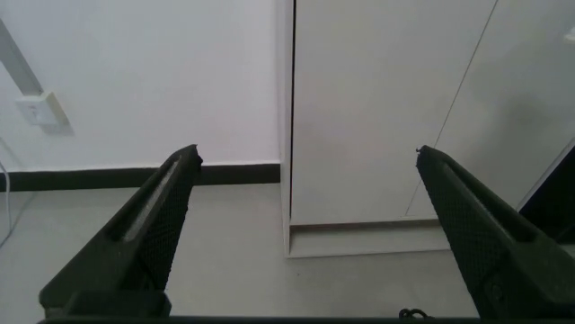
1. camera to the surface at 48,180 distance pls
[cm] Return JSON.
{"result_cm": 71.9}
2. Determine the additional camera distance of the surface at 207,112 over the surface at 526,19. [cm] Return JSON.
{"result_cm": 30.8}
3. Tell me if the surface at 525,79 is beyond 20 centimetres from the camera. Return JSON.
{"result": true}
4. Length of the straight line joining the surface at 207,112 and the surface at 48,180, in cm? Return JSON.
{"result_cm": 44.7}
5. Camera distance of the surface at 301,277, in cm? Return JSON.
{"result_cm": 59.9}
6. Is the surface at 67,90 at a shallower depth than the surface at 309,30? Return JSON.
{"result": false}
